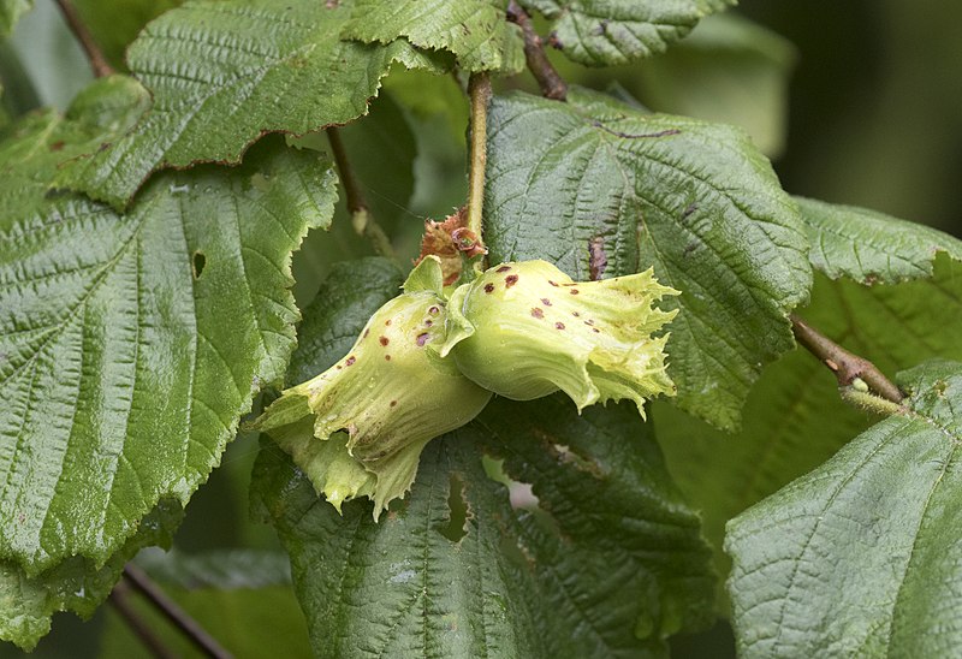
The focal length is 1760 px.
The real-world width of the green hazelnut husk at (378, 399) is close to 1.6 cm.
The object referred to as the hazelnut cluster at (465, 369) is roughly 5.4 cm long.
